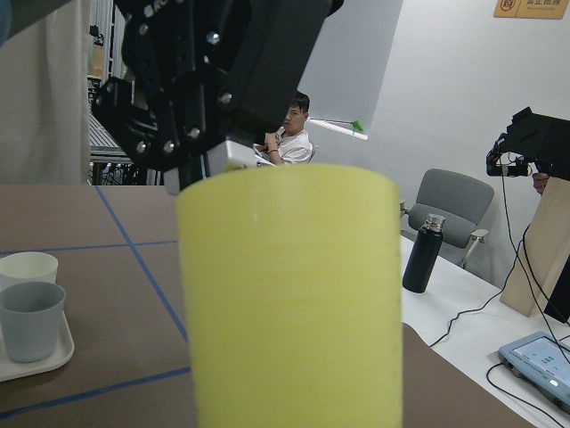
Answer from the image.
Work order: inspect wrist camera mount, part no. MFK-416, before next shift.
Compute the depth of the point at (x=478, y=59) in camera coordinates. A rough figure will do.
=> 263 cm
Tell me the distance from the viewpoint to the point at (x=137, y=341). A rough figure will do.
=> 61 cm
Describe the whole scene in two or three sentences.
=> A black gripper is at the top of the view, with a yellow cup-like object filling the middle, above a brown surface marked with blue lines. Other cups sit on a pale tray at the left, while a white table at the right holds a dark bottle, cables and a device with a screen. A seated person and an empty grey office chair are in the background near a pale wall.
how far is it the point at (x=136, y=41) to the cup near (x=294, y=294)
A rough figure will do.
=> 17 cm
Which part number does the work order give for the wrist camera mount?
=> MFK-416
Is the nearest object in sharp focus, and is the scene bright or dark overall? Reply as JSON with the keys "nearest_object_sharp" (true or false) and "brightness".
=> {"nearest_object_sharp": false, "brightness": "bright"}
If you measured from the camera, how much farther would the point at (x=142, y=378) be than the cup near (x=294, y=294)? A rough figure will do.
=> 42 cm
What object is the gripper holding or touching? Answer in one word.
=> Cup
